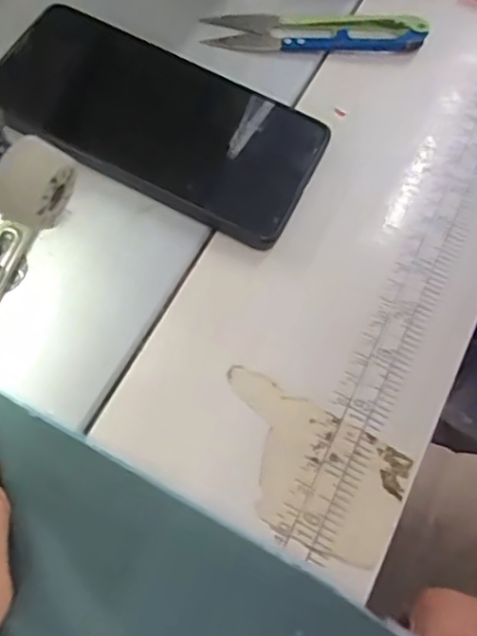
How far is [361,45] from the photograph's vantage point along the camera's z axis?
33.3 centimetres

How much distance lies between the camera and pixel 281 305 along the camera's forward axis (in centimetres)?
27.8

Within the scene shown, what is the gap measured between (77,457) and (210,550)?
2.39 inches

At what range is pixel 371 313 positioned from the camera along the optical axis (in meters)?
0.28

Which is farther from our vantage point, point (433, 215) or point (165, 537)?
point (433, 215)

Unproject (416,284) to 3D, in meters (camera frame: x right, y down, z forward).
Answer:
(0.081, -0.016, 0.292)

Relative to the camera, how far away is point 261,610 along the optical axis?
0.22m

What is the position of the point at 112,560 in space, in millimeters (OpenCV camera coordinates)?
(-47, 89, 220)

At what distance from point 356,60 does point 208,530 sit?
25.8cm

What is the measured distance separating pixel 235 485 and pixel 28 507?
80mm

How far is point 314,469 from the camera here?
251mm

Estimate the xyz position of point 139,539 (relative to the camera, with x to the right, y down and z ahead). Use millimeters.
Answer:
(-37, 82, 224)

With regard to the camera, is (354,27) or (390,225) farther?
(354,27)

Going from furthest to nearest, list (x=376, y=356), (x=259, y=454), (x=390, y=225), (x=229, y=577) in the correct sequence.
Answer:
(x=390, y=225) > (x=376, y=356) > (x=259, y=454) > (x=229, y=577)

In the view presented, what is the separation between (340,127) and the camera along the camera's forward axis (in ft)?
1.06

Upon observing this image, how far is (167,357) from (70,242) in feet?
0.23

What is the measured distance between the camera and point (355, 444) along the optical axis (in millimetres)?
257

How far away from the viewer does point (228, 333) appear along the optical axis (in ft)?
0.88

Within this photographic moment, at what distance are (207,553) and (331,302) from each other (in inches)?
4.79

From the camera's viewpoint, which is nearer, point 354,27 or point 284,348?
point 284,348

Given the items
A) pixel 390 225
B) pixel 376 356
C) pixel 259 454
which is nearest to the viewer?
pixel 259 454

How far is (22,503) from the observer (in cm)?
22.1

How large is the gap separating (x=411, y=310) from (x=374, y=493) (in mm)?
84
